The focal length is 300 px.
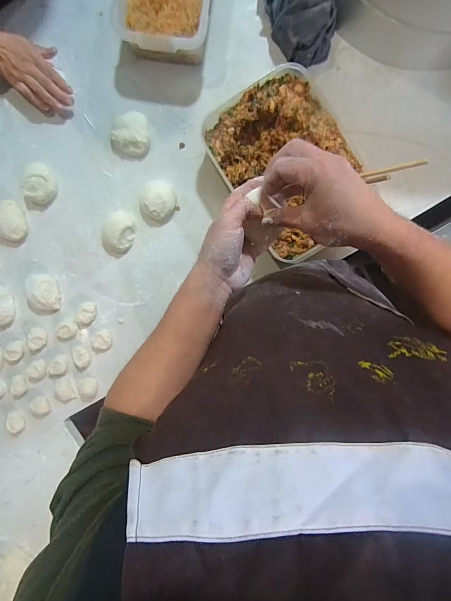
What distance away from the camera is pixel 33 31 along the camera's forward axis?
2.047 ft

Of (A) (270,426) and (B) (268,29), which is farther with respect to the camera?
(B) (268,29)

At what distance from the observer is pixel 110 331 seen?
68.7 cm

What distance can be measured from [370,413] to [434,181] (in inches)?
23.74

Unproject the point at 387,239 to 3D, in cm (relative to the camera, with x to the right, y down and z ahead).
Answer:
(15.7, -5.9, 29.4)

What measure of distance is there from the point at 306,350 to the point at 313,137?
0.468m

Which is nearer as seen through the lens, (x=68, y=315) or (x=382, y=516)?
(x=382, y=516)

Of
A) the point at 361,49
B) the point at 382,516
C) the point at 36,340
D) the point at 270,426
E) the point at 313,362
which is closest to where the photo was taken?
the point at 382,516

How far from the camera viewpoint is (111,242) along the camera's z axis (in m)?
0.636

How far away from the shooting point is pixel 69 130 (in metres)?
0.647

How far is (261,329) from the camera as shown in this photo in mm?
294

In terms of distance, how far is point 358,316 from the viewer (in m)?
0.299

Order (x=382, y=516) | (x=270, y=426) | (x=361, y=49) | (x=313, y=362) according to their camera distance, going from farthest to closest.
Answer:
(x=361, y=49) → (x=313, y=362) → (x=270, y=426) → (x=382, y=516)

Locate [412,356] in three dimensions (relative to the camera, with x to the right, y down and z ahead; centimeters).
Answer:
(14.6, 4.4, 23.9)

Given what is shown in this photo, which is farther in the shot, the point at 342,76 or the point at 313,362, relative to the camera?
the point at 342,76

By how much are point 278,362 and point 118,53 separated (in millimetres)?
710

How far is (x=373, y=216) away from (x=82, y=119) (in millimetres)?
639

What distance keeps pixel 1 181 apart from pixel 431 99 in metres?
0.906

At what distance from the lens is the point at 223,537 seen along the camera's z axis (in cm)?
13.8

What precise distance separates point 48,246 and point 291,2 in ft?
2.186

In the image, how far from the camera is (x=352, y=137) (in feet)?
2.005

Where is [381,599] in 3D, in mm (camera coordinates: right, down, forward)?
(59, 113, 115)

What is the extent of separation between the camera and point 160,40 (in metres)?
0.540
